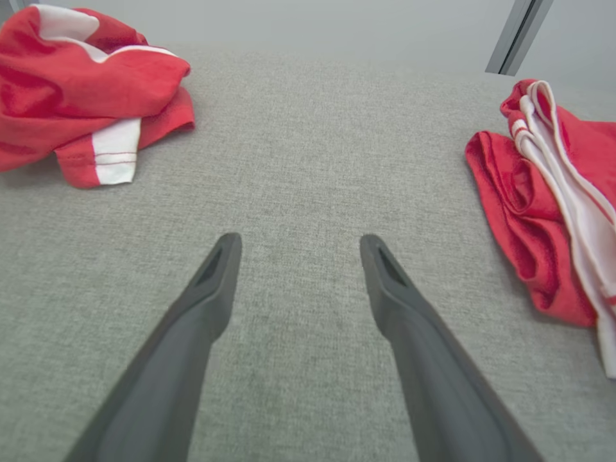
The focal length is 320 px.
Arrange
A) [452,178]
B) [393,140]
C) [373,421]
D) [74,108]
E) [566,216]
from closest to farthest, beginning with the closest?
[373,421] → [566,216] → [74,108] → [452,178] → [393,140]

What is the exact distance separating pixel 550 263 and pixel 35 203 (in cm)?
26.4

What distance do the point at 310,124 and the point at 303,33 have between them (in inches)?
20.26

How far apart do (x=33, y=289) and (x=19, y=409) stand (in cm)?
5.0

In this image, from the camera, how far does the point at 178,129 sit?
0.22 metres

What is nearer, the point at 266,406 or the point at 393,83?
the point at 266,406

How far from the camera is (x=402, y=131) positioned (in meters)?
0.23

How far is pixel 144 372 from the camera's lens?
2.46 inches

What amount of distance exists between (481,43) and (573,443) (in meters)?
0.71

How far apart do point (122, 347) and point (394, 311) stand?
10.8 cm

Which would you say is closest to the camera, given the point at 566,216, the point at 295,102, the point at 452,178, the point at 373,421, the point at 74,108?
the point at 373,421

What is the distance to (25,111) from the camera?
0.506ft

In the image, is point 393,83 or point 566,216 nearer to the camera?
point 566,216

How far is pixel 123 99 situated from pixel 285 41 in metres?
0.57

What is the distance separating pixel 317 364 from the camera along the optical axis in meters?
0.12

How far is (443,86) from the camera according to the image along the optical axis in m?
0.30

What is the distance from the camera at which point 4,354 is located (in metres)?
0.12

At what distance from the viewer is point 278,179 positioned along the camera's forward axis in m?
0.19

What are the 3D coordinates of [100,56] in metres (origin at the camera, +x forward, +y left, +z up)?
(0.200, 0.135, 0.114)

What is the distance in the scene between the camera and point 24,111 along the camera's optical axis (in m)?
0.15

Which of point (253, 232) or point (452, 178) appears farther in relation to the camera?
point (452, 178)

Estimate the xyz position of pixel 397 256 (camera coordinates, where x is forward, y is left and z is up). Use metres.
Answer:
(0.153, -0.044, -0.012)

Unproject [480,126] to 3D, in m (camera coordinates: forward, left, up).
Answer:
(0.240, -0.136, 0.082)
